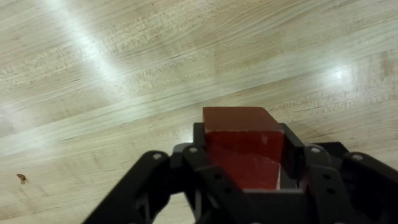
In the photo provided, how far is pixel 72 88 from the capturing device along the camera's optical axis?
0.861 feet

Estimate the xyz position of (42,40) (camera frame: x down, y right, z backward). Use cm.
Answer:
(-7.6, -16.7, -24.3)

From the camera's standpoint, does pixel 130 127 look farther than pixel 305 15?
Yes

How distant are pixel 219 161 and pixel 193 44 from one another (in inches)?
5.20

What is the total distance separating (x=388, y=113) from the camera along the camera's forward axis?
24.3 cm

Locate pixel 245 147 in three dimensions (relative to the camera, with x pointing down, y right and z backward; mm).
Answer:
(23, 30, -146)

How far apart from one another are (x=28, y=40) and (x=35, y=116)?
9.2 centimetres

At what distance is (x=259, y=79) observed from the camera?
0.240 meters

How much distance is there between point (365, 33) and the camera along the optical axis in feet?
0.704

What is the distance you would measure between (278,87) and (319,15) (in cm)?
7.6

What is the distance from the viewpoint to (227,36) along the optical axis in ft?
0.741

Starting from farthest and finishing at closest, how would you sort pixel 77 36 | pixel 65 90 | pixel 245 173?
pixel 65 90 > pixel 77 36 > pixel 245 173

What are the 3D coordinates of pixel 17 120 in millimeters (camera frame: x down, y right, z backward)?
(11, -228, -287)

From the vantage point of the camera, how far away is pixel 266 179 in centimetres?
15.3

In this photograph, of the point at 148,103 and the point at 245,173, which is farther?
the point at 148,103

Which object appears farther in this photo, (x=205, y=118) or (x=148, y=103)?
(x=148, y=103)

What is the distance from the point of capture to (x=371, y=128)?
25.0 cm

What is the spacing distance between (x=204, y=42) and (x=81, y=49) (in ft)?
0.430

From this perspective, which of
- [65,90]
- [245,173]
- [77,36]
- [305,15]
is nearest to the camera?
[245,173]

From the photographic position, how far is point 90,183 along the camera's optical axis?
0.317 metres

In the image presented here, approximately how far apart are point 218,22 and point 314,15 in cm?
8.8

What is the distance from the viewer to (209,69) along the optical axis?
0.789 feet

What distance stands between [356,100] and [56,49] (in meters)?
0.322
